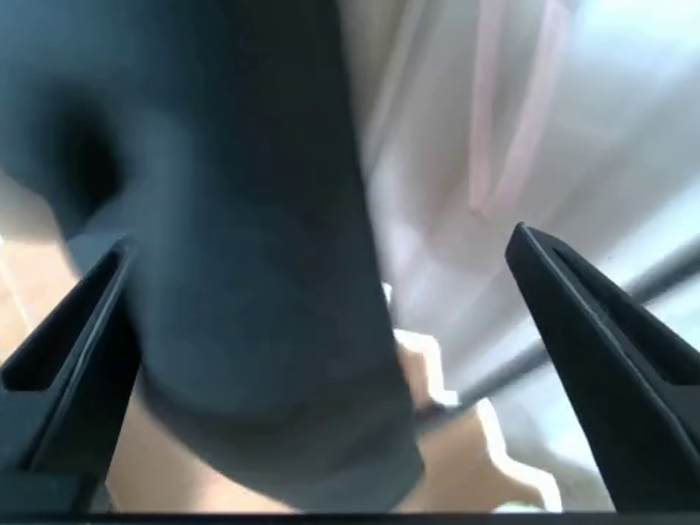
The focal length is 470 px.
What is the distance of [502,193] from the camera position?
0.76 m

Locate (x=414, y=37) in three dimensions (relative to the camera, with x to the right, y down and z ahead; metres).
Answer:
(0.093, -0.329, 0.694)

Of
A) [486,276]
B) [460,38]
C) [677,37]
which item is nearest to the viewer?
[677,37]

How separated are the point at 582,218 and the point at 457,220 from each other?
9.75 inches

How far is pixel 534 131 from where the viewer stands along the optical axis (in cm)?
64.6

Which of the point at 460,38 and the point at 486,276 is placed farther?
the point at 486,276

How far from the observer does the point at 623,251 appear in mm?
658

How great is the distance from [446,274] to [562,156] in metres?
0.42

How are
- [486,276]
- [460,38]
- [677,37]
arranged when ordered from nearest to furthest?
[677,37] → [460,38] → [486,276]

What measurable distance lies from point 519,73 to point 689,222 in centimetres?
26.1

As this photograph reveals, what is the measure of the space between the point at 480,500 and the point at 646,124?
86.0cm

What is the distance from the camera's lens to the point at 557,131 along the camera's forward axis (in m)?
0.62

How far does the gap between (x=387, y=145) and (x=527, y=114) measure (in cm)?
30.3

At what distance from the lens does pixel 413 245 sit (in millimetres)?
1040

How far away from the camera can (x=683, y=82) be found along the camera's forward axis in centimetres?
48.0

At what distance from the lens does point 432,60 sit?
693mm

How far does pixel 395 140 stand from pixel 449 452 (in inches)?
27.93

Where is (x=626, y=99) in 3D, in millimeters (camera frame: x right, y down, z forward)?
(295, -175, 529)

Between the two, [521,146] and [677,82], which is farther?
[521,146]

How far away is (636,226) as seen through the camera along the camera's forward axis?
2.032 feet

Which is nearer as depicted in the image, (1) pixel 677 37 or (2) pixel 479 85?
(1) pixel 677 37

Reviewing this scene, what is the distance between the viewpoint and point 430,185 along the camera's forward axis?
0.88 metres

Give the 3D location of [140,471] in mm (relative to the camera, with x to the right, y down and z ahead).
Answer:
(-459, 460, 977)
